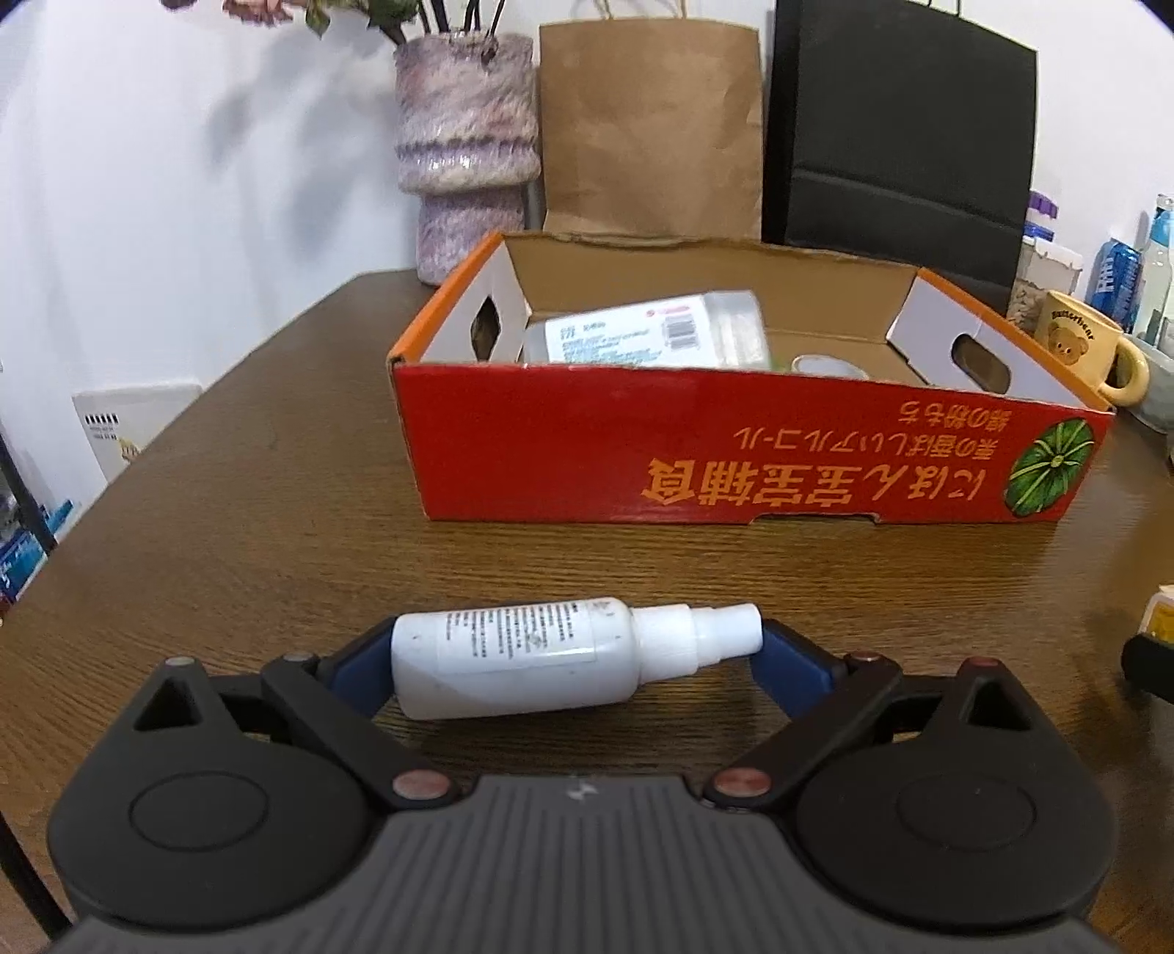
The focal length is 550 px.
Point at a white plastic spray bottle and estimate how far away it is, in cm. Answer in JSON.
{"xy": [514, 665], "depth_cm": 12.0}
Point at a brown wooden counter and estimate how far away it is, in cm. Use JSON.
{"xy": [221, 514], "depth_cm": 21.9}
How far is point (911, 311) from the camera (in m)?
0.35
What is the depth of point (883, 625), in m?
0.17
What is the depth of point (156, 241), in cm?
54.6
